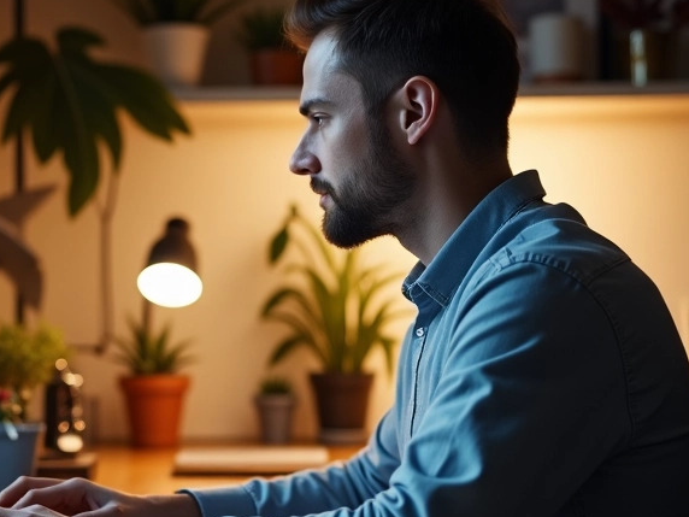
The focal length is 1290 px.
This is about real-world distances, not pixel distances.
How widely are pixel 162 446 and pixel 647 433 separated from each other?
1.85m

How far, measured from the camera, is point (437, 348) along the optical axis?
1.44 meters

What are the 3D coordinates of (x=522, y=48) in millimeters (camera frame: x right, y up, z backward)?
(415, 493, -3085)

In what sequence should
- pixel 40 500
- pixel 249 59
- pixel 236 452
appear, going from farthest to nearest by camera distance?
pixel 249 59
pixel 236 452
pixel 40 500

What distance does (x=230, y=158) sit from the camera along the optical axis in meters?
3.16

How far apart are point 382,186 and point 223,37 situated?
176 cm

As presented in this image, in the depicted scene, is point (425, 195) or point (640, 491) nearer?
point (640, 491)

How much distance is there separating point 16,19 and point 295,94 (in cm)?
70

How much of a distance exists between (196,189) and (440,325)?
1.77 meters

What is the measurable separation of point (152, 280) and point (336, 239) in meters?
0.89

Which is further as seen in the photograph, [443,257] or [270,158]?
[270,158]

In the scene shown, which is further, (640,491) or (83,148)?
(83,148)

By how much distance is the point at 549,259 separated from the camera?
4.00 feet

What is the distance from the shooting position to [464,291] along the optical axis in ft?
4.38

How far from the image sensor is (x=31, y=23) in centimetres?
315

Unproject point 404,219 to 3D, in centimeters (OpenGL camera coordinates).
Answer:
(7, 5, -155)

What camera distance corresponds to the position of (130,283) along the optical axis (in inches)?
124

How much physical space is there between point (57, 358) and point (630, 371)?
4.39ft

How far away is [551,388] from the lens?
3.75 ft

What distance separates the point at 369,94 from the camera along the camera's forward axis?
59.3 inches

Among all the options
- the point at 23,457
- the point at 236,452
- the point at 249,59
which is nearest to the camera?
the point at 23,457

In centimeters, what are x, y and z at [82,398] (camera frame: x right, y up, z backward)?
(-56, -30, -272)

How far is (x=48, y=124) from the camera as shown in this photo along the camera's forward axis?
271 cm
